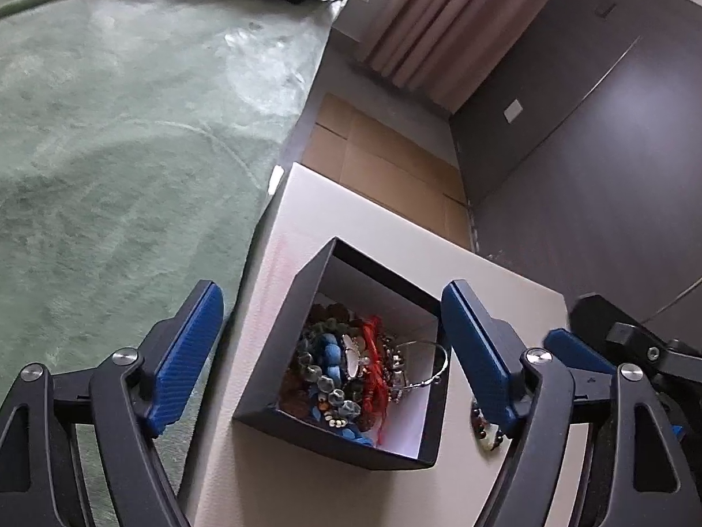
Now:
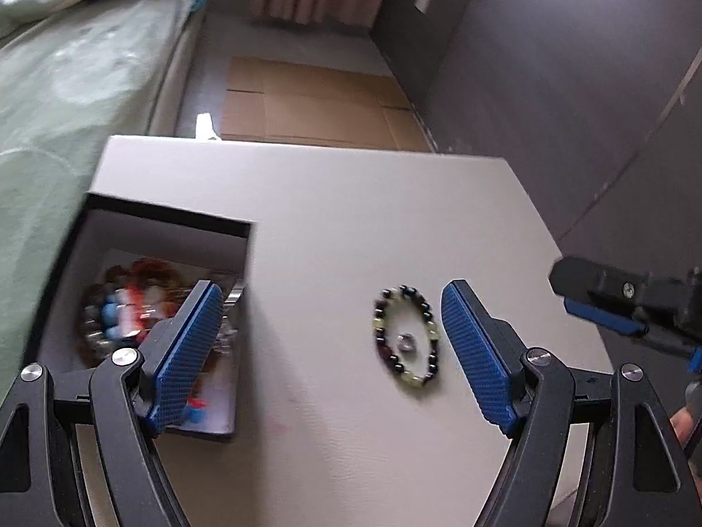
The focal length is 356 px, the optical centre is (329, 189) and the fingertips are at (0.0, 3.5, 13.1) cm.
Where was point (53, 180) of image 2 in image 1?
[234, 182]
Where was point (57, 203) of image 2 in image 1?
[237, 210]
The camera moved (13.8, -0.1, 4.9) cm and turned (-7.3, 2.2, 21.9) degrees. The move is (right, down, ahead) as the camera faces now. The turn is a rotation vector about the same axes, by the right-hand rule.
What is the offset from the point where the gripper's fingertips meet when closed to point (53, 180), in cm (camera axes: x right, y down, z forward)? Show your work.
In image 1: (234, 182)
Lens distortion: too large to triangulate
Depth by eye ≈ 22.9 cm
Right of the camera ≈ -22.9 cm
Down from the camera ≈ -0.7 cm
From the fingertips = (right, down, depth) - fingertips = (-22.9, -0.7, 22.9) - (0.0, 3.5, 13.1) = (-22.9, -4.2, 9.8) cm
Between the fingers? no
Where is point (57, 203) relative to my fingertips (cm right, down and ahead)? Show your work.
In image 1: (237, 210)
Lens distortion: too large to triangulate
Depth by eye ≈ 21.9 cm
Right of the camera ≈ -21.4 cm
Down from the camera ≈ 1.1 cm
From the fingertips = (right, down, depth) - fingertips = (-21.4, 1.1, 21.9) - (0.0, 3.5, 13.1) = (-21.4, -2.4, 8.8) cm
Between the fingers? no
